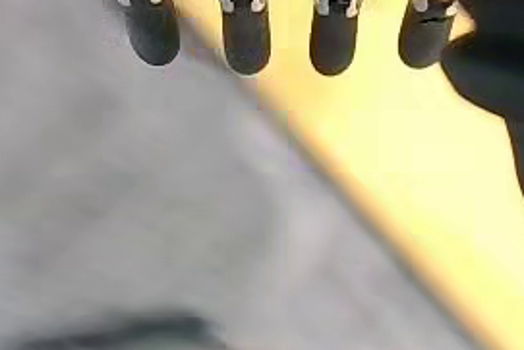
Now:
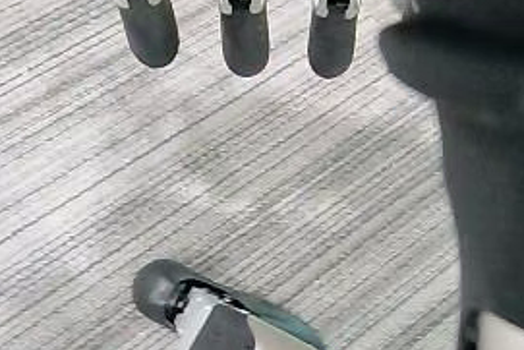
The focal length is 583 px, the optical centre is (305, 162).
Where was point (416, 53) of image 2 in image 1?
on the gripper
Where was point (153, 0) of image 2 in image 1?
on the gripper
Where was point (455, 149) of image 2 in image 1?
on the gripper
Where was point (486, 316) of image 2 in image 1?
on the gripper
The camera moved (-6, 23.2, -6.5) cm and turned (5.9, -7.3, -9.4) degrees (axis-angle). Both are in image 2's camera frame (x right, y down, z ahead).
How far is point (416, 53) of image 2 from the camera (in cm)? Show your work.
Same point in image 1: it moves with the camera, so can't triangulate
Depth by eye ≈ 7.0 cm
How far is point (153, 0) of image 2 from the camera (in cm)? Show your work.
Same point in image 1: it moves with the camera, so can't triangulate
Depth by eye ≈ 16.1 cm
